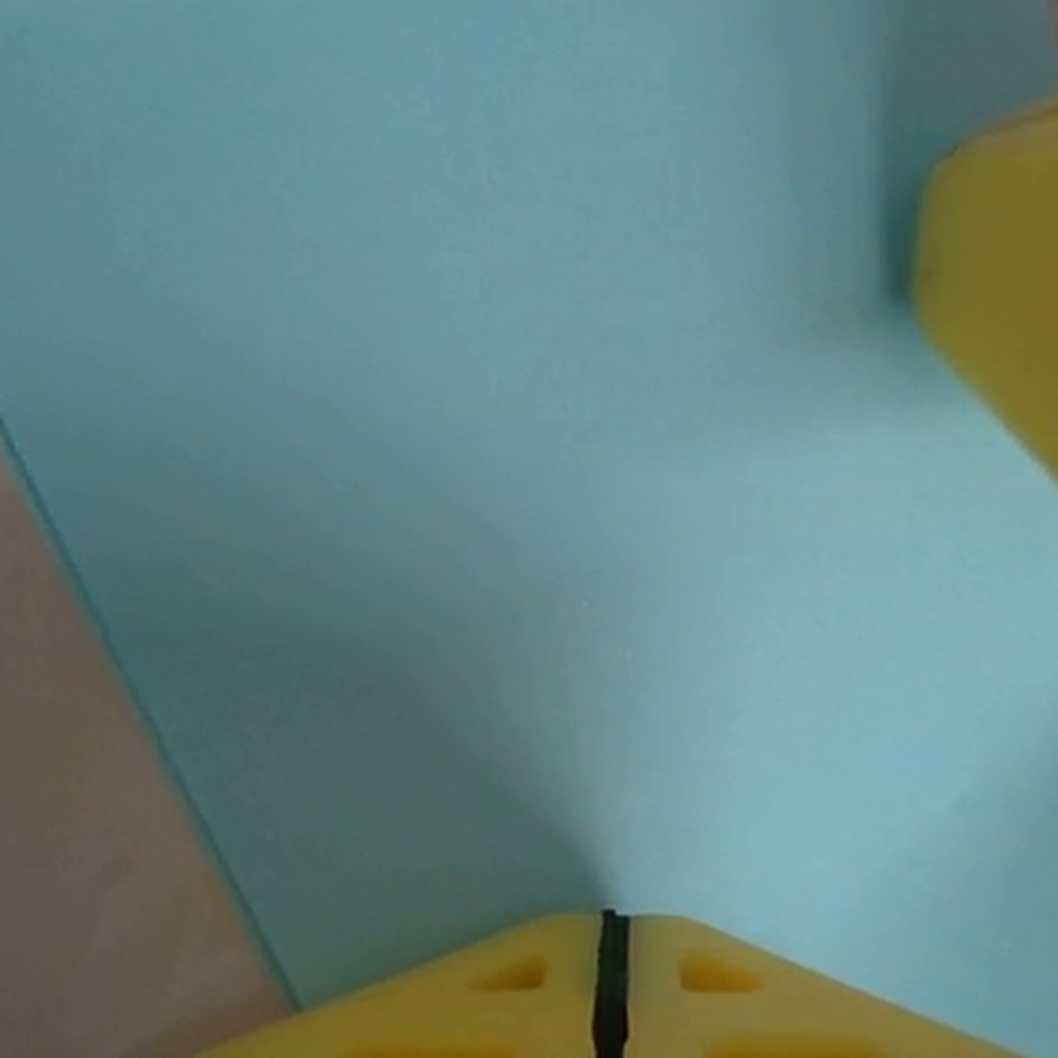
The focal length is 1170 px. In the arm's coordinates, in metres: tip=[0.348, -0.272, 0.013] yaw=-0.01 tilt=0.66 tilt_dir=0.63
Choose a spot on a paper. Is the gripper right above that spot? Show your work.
Paper: pixel (399, 212)
Where the gripper would land: (598, 964)
Gap right in the image ~ -0.017 m
Gap up in the image ~ 0.059 m
Image right, in the arm's axes = (cos(yaw), sin(yaw)) = (cos(-0.01), sin(-0.01)) = (1.000, -0.010)
Image up, in the arm's axes = (-sin(yaw), cos(yaw)) = (0.010, 1.000)
Move = gap right * image right + gap up * image up = -0.017 * (1.000, -0.010) + 0.059 * (0.010, 1.000) = (-0.016, 0.059) m
Goal = tip + move = (0.348, -0.272) + (-0.016, 0.059) = (0.332, -0.213) m
Distance to move = sqrt((-0.016)**2 + 0.059**2) = 0.061 m
Lined up (within 0.02 m)? 0.061 >= 0.02, so no
